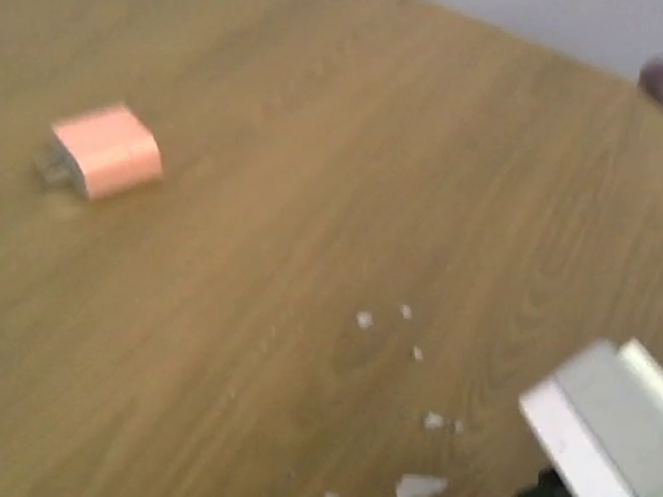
**what depth is pixel (410, 100) at
Use cm. No need to be exact.**
48 centimeters

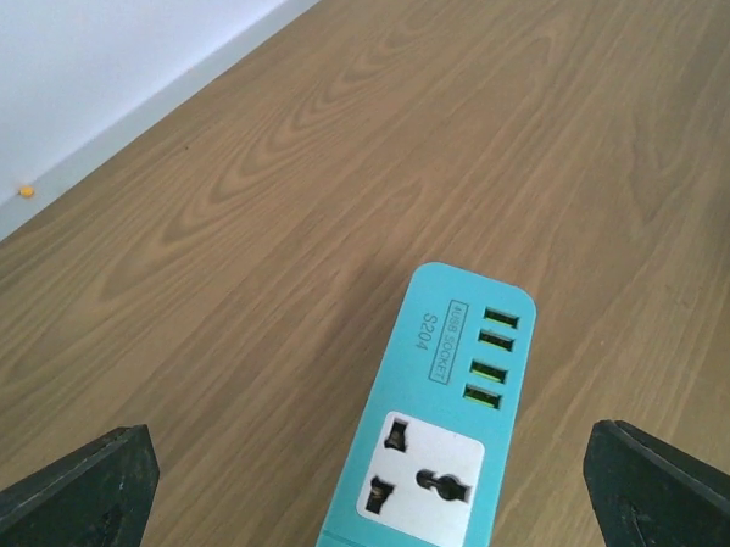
**what depth is pixel (551, 199) at
Use cm. No need to be exact.**
24 centimeters

